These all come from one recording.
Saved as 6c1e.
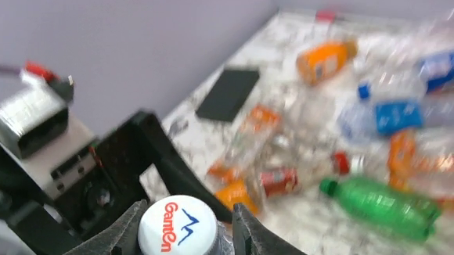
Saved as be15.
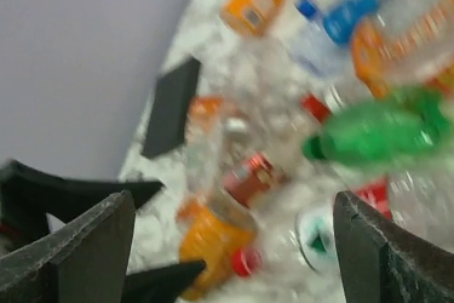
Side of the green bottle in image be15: right.
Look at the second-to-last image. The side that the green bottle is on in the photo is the right.
